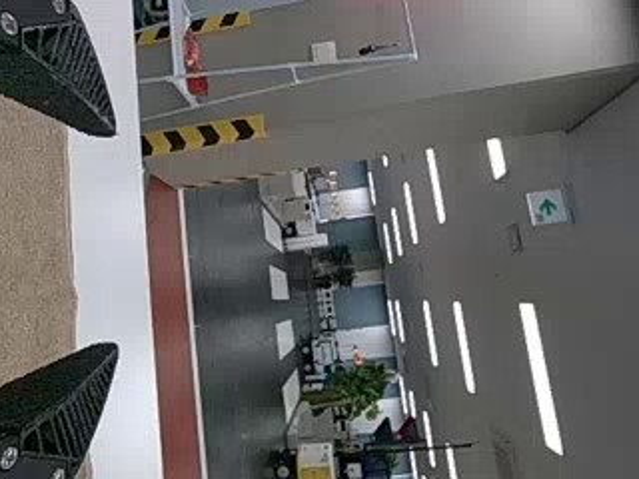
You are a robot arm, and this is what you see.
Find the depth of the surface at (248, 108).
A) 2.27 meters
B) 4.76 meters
A) 2.27 meters
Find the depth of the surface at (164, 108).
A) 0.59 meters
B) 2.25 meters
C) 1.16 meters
B) 2.25 meters
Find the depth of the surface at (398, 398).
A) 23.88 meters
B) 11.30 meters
B) 11.30 meters
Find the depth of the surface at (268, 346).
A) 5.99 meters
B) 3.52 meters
A) 5.99 meters
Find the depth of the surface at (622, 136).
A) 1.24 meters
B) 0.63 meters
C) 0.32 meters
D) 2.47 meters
D) 2.47 meters
